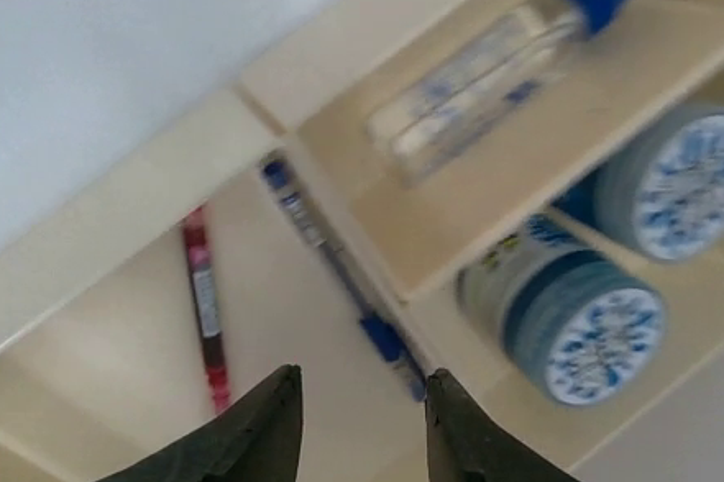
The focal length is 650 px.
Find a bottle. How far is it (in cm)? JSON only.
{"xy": [527, 48], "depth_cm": 24.2}
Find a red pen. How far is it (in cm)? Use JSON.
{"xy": [196, 236], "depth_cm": 24.1}
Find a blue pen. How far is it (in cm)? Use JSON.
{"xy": [384, 336], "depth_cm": 29.7}
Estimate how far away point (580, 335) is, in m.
0.26
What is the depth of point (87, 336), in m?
0.25
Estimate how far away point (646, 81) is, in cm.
23.0
